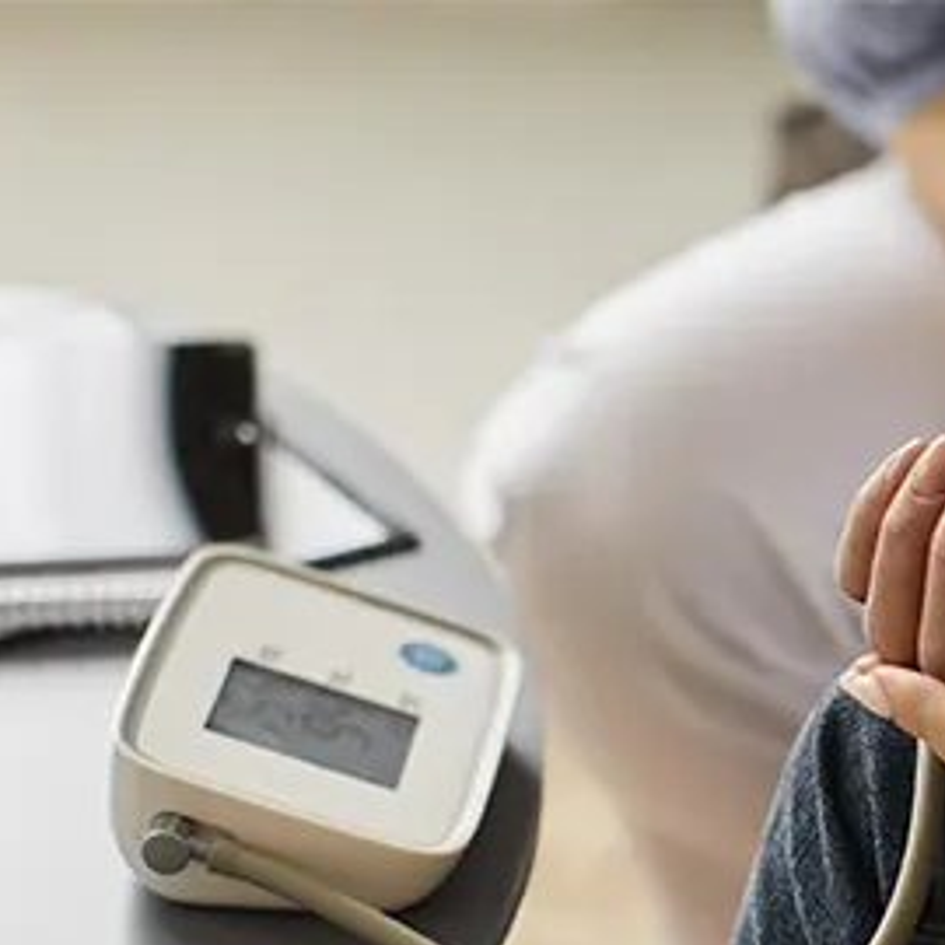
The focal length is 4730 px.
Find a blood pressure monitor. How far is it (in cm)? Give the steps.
Position in the image: (309, 729)
Edges: (120, 708), (502, 754)
Span in the image = sqrt((502 - 120)^2 + (754 - 708)^2) = 385 px
True span: about 12.0 cm
Depth = focal length * true span / span in the image = 4730 * 12.0 / 385 = 147.4 cm
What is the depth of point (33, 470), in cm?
167.6
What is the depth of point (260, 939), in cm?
143.2
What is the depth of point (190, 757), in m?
1.436
